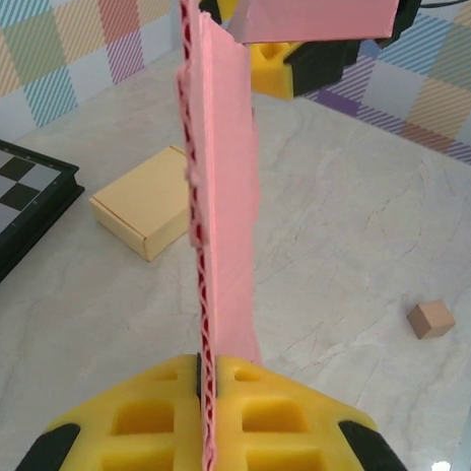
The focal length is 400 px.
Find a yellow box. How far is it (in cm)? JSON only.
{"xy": [144, 201], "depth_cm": 50.6}
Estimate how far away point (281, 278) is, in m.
0.488
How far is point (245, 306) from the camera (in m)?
0.127
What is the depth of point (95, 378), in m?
0.405
